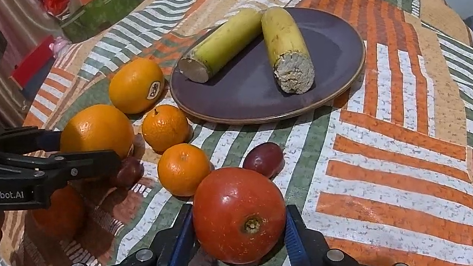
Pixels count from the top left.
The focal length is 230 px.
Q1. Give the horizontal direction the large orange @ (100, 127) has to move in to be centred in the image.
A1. right

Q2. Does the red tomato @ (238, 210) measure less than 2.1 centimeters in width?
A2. nope

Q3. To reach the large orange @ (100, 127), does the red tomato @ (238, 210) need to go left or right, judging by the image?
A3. left

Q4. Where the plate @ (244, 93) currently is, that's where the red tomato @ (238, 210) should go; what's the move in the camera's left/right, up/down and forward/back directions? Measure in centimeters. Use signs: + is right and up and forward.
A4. (0.6, 7.6, 10.0)

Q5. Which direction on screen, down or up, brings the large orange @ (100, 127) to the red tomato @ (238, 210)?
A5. down

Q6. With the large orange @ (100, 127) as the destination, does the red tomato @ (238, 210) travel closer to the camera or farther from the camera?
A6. farther

